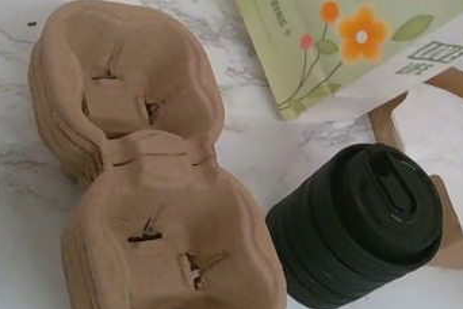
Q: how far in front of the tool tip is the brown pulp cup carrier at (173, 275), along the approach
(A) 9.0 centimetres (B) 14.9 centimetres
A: (B) 14.9 centimetres
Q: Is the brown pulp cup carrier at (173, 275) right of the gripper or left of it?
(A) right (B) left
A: (B) left
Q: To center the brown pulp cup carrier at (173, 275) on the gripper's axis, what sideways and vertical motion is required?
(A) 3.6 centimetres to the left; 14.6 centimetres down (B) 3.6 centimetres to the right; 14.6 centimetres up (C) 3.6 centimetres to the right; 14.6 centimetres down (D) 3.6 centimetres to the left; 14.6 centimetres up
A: (A) 3.6 centimetres to the left; 14.6 centimetres down
